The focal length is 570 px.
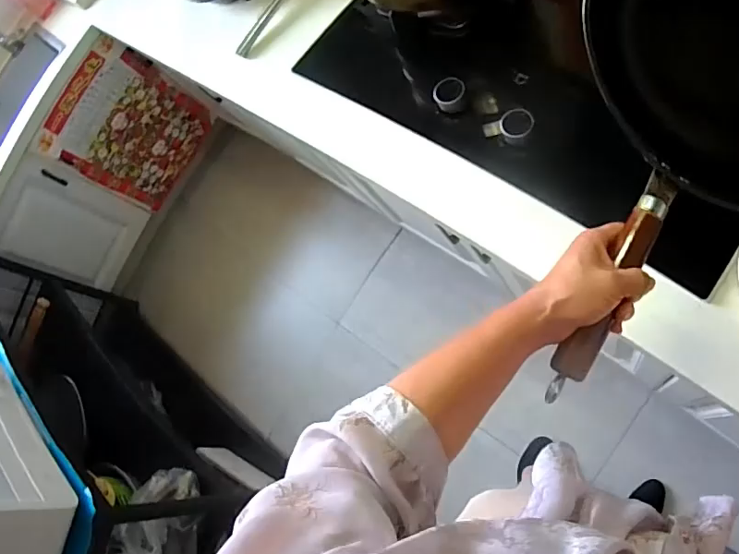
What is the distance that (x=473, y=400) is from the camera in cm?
40.8

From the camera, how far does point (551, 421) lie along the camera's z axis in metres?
1.365

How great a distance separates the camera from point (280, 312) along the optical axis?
67.53 inches

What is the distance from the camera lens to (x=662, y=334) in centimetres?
57.4

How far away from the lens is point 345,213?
1642 mm

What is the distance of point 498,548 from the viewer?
285 millimetres

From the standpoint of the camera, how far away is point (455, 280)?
1.443 m

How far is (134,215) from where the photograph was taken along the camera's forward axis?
1.873 metres

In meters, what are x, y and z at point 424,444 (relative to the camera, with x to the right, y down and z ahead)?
(0.037, 0.118, 0.389)

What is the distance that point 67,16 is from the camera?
4.452ft
